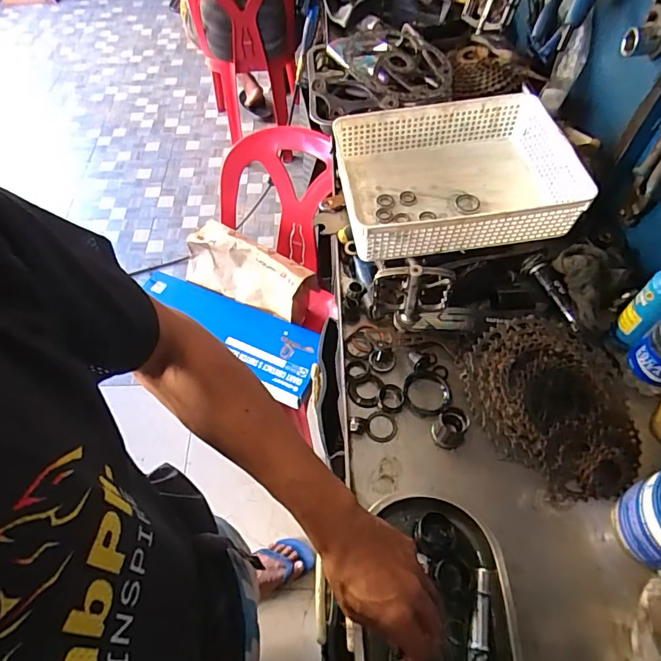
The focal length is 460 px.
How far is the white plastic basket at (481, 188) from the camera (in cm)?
71.4
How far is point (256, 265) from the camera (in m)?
1.076
